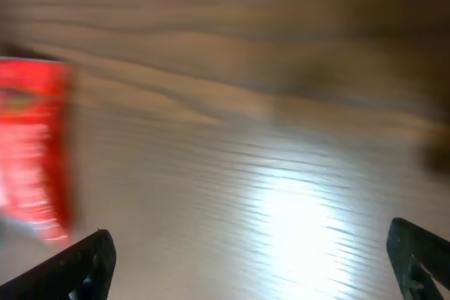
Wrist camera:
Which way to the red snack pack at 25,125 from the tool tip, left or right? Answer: Left
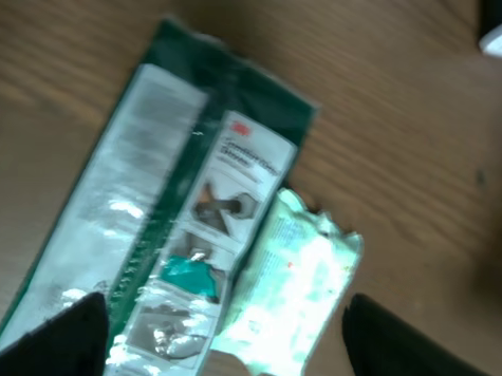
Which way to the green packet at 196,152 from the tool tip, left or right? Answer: Left
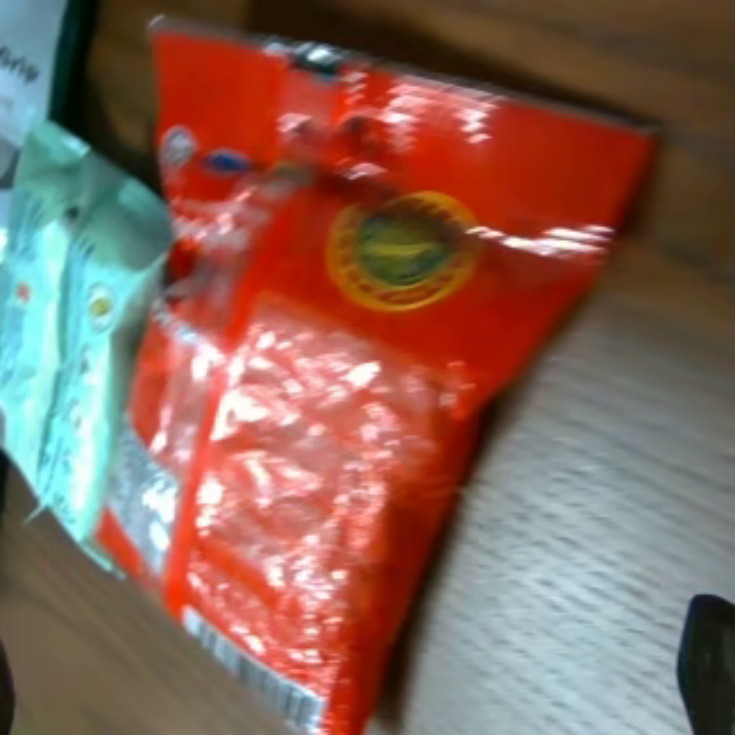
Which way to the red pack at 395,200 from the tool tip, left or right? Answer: Right
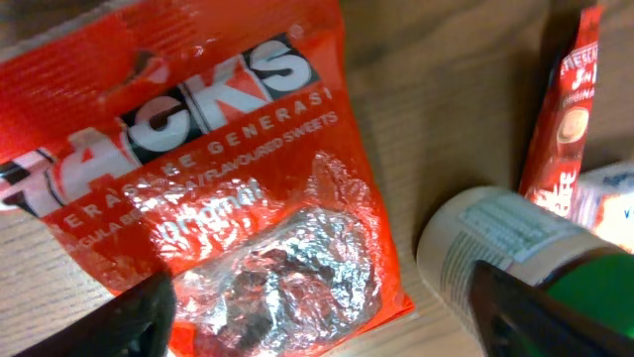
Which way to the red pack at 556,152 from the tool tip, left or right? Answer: Right
